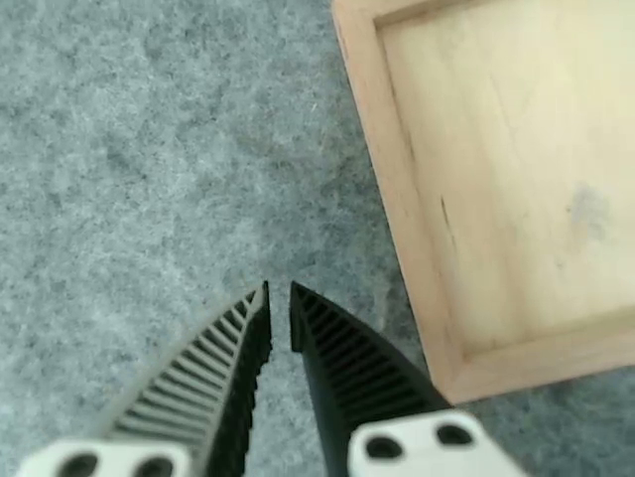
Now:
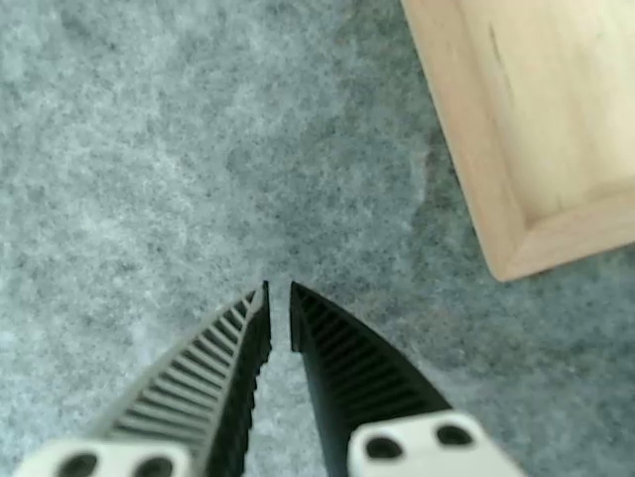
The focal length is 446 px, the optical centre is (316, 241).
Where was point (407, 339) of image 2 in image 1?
hidden
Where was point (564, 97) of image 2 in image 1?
[497, 258]
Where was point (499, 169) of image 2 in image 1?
[444, 309]
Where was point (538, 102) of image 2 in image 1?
[476, 259]
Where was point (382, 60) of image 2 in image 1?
[357, 212]
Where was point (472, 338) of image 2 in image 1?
hidden
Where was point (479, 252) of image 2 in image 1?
[428, 376]
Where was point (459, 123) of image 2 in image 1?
[413, 270]
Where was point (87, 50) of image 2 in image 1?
[124, 178]
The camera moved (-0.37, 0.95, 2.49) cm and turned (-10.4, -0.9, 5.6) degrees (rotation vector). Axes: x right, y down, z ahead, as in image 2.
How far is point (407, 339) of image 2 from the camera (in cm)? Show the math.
Match in image 1: hidden, so can't triangulate
Depth ≈ 12.6 cm
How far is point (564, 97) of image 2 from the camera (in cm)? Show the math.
Match in image 1: (497, 258)
Lens distortion: small
Without the rotation = (497, 258) rotated by (10.4, 0.9, -5.6) degrees = (505, 158)
Shift in y = 158 − 97 = 61 px
Pixels from centre = 158 − 241 = -83 px
Depth = (focal length × move down − pixels from centre × move ahead) / shift = (446 × 0.95 − (-83) × 2.49) / 61 = (423.7 − (-206.67)) / 61 = 630.37 / 61 = 10.3 cm
